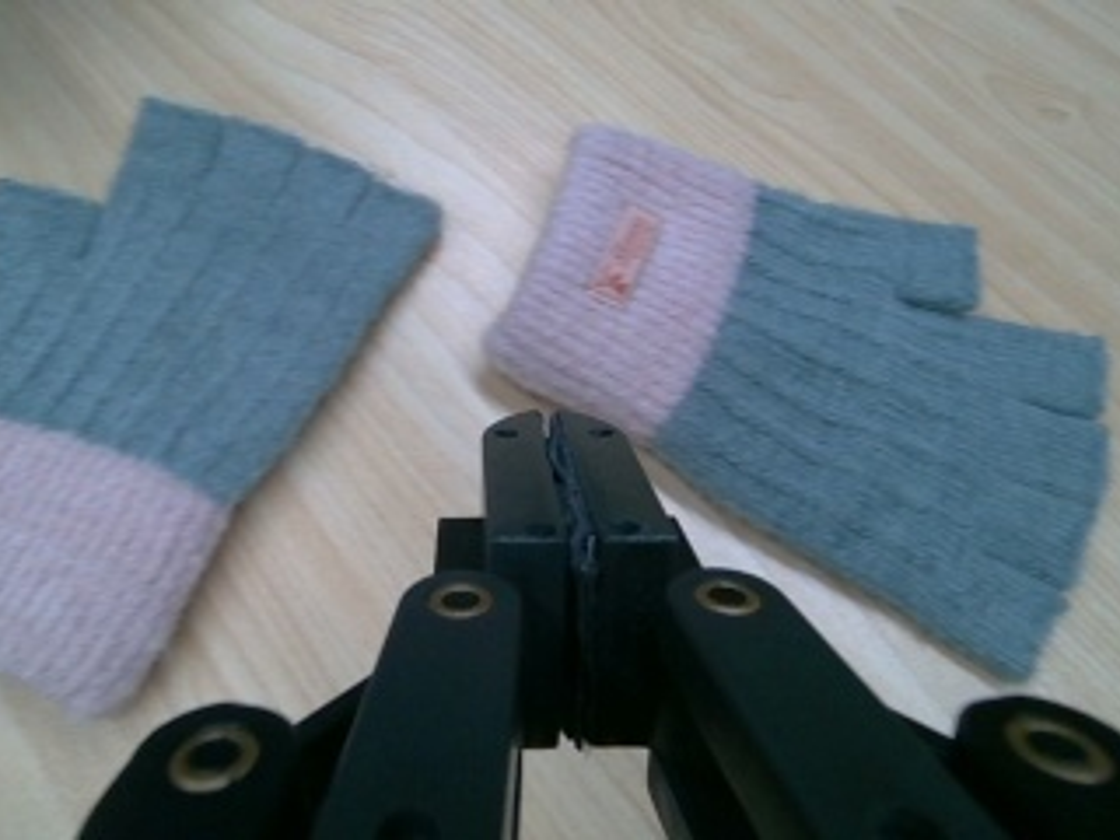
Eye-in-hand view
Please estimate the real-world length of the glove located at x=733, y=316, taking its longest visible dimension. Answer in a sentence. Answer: The estimated length of the glove located at x=733, y=316 is 15.4 cm.
